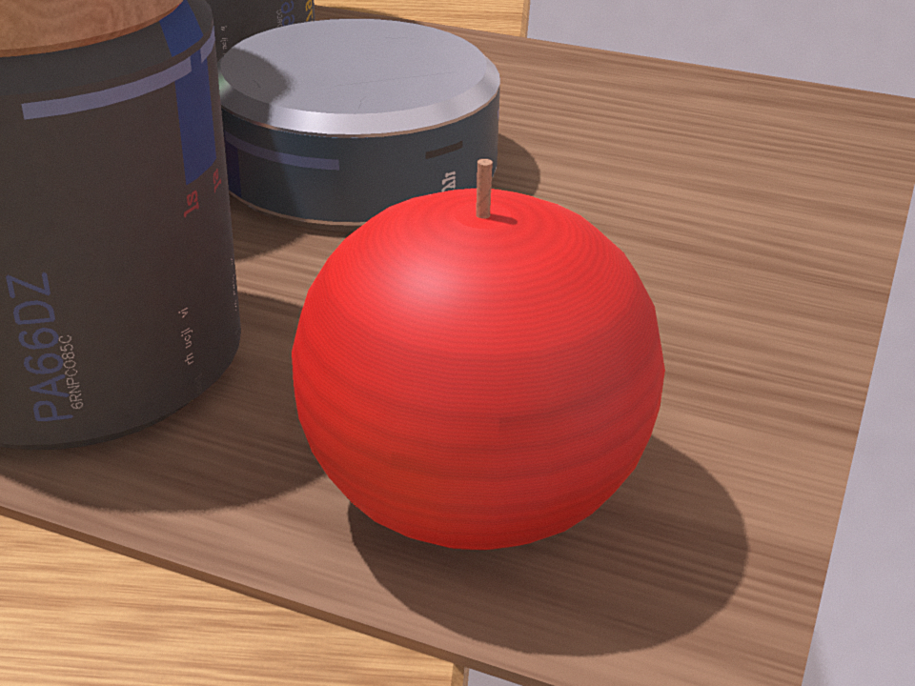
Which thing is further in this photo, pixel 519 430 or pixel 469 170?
pixel 469 170

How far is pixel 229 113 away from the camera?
338mm

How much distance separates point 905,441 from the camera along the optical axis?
5.124 ft

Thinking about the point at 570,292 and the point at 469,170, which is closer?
the point at 570,292

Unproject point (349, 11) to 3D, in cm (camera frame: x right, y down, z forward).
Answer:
(-4.4, -13.5, 50.4)

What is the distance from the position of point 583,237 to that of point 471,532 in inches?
2.17

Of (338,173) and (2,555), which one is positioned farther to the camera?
(338,173)

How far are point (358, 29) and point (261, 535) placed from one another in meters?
0.196

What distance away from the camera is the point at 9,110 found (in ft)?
0.702

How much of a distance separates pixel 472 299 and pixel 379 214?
0.035 m

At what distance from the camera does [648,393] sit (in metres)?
0.216

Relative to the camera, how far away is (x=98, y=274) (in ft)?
0.776

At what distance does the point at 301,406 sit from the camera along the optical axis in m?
0.222

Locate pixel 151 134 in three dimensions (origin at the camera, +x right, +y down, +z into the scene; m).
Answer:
(-0.057, -0.039, 0.231)

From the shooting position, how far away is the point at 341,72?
35.1 cm

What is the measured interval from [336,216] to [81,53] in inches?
4.94

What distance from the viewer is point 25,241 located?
0.228 meters
